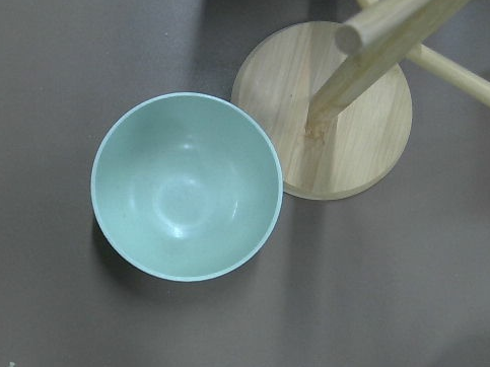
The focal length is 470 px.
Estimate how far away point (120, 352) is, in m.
0.370
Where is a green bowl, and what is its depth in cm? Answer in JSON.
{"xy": [186, 186], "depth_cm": 37.5}
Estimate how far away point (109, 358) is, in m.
0.370
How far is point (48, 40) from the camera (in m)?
0.396
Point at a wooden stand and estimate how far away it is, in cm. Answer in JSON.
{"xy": [327, 115], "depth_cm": 36.3}
